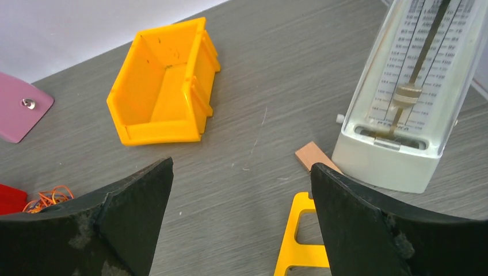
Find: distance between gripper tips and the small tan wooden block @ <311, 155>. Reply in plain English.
Right now, the small tan wooden block @ <311, 155> is 152 mm from the gripper tips.

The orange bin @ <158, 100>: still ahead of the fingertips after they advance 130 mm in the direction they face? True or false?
true

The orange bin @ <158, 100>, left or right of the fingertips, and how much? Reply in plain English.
The lateral offset of the orange bin @ <158, 100> from the gripper fingertips is 141 mm left.

